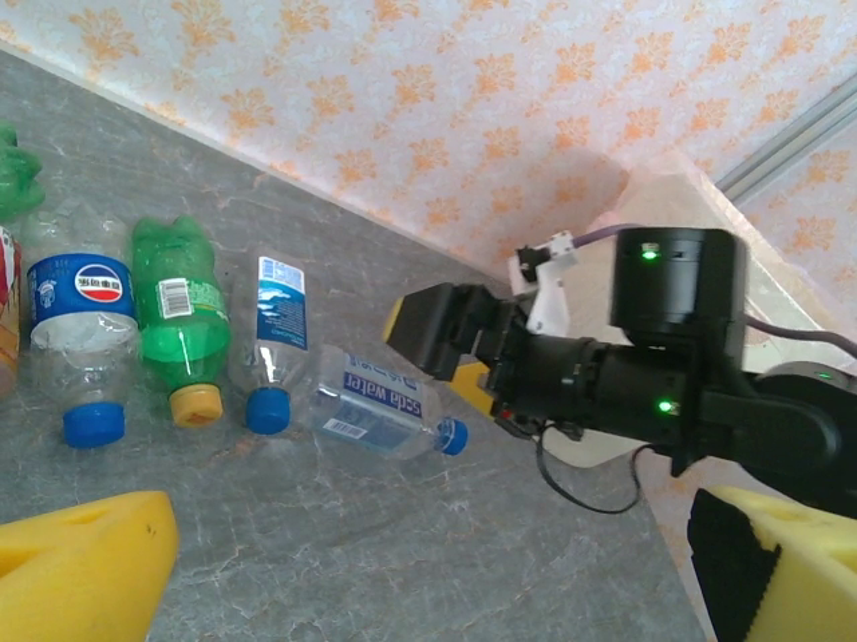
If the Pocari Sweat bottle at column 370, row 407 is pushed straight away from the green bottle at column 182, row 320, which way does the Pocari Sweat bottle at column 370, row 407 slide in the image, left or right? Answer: right
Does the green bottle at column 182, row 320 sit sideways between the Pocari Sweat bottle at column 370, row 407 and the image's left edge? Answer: yes
